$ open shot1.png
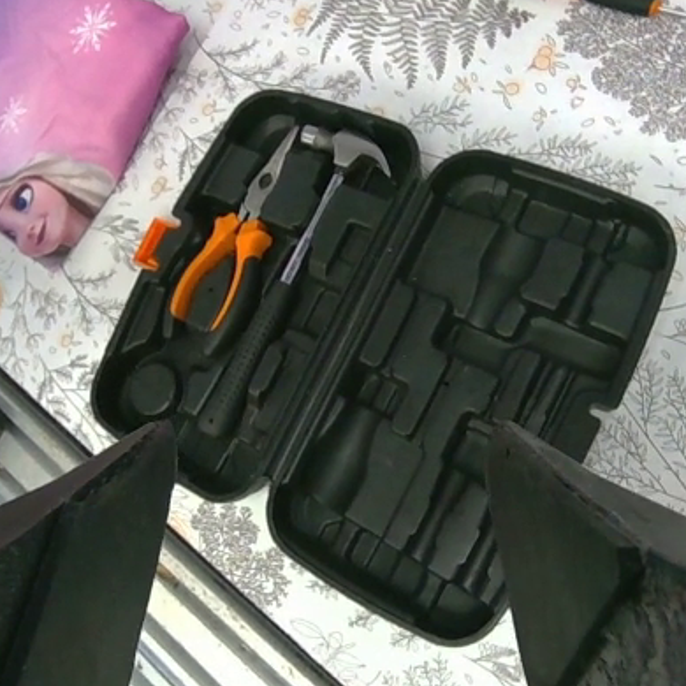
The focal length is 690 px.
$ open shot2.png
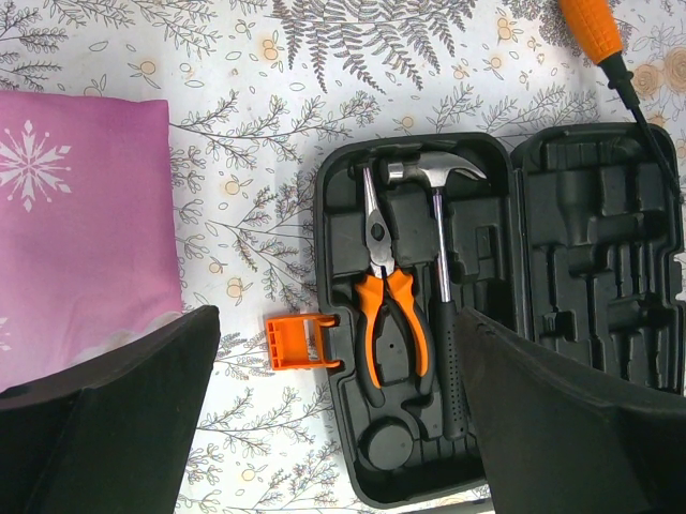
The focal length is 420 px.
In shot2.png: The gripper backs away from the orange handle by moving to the left.
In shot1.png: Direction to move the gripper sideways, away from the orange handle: right.
